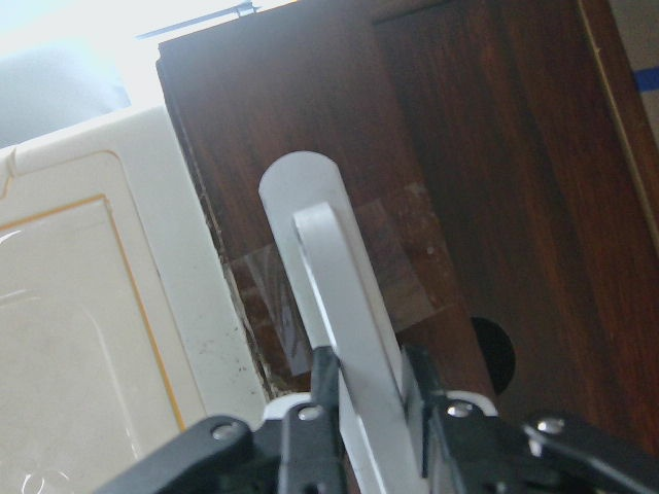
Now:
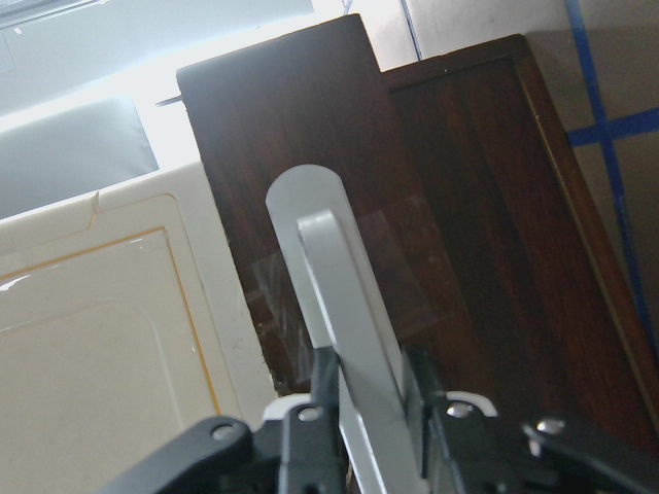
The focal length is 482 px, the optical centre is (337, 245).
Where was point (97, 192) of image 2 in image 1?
[14, 149]
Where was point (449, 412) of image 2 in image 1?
on the gripper
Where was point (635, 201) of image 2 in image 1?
out of view
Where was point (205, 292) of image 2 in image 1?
[162, 282]
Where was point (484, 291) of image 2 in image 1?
[521, 280]
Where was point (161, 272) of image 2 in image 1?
[103, 255]
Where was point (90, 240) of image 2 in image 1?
[6, 213]
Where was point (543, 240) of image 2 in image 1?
[597, 214]
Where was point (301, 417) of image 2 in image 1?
on the gripper
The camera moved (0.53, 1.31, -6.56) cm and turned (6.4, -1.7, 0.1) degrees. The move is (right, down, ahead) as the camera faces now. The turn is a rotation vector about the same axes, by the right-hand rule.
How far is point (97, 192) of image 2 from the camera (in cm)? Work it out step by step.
In image 1: (14, 149)
Lens distortion: small
Corrected for the turn = (14, 149) rotated by (-6.4, 1.7, -0.1) degrees = (39, 206)
Disparity in x = 39 − 97 = -58 px
Pixels from centre = 39 − 337 = -298 px
Depth = (focal length × move right − pixels from centre × move ahead) / disparity = (482 × 0.53 − (-298) × (-6.56)) / (-58) = (255.46 − 1954.88) / (-58) = -1699.42 / (-58) = 29.3 cm
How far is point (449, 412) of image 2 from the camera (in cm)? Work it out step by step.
In image 1: it moves with the camera, so can't triangulate
Depth by eye ≈ 10.9 cm
